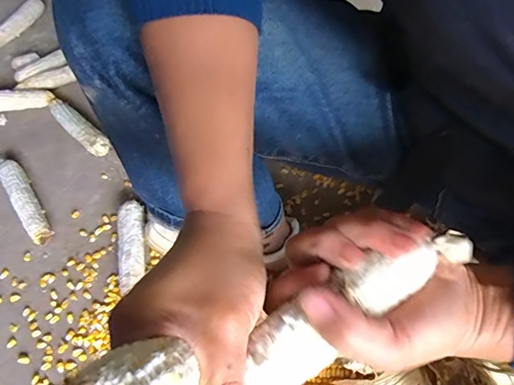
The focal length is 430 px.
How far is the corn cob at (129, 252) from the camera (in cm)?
67.1
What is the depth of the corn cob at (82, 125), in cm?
79.4
